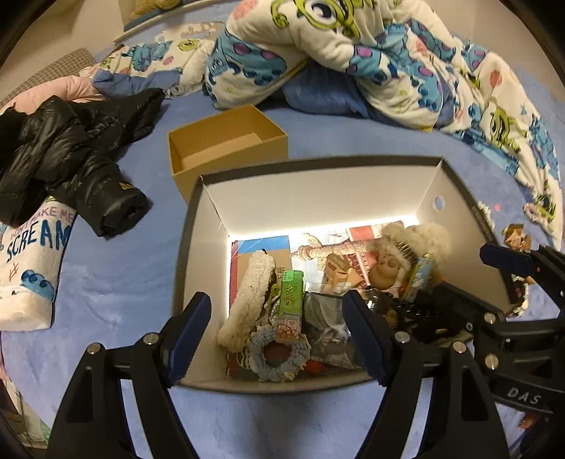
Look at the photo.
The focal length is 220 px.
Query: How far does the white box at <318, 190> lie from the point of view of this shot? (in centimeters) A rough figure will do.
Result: About 25 cm.
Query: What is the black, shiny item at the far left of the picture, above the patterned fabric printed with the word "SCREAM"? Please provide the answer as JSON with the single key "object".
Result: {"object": "crumpled black plastic bag or glossy black garment"}
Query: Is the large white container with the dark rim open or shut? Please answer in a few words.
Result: Open at the top
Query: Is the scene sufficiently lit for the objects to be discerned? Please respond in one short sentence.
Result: Yes, the scene is lit well enough for the objects to be discerned.
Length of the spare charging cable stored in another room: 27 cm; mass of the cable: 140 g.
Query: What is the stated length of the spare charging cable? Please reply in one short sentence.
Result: The stated length of the spare charging cable is 27 cm.
